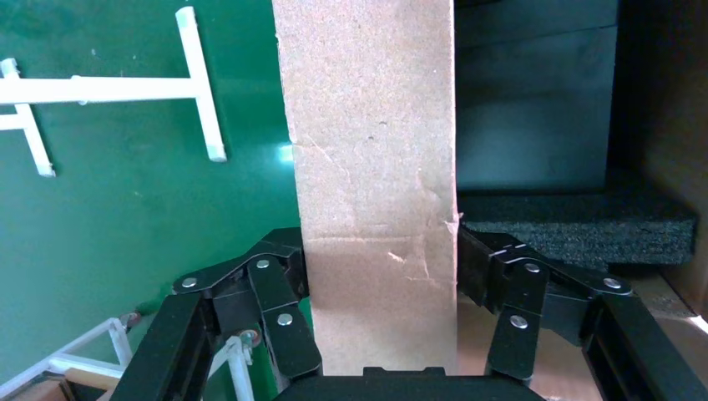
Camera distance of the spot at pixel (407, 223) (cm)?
about 12.6 cm

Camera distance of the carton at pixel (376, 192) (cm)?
about 12.5 cm

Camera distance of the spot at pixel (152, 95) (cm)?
about 108.9 cm

